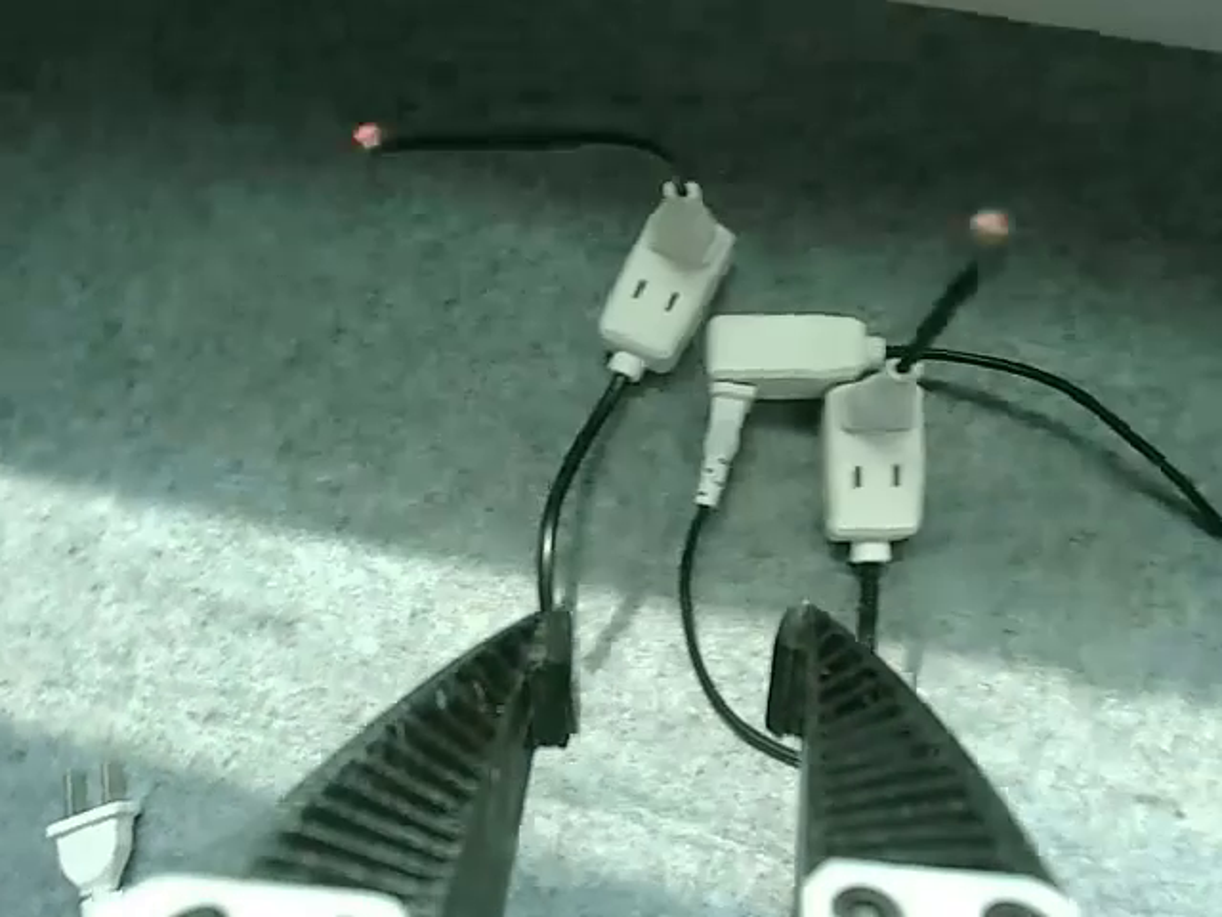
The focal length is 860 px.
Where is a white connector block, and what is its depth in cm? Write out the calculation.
Pixel: (783, 354)
Endpoints: (707, 356), (883, 356)
Apparent size = 883 - 707 = 176 px
Real size ~ 5.7 cm
Depth = focal length * real size / apparent size = 860 * 5.7 / 176 = 27.9 cm
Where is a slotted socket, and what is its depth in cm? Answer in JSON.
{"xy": [665, 287], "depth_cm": 28.2}
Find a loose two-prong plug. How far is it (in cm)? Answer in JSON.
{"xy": [84, 839], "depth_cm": 27.3}
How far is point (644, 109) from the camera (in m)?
0.310
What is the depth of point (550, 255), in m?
0.302
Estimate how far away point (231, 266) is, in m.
0.307
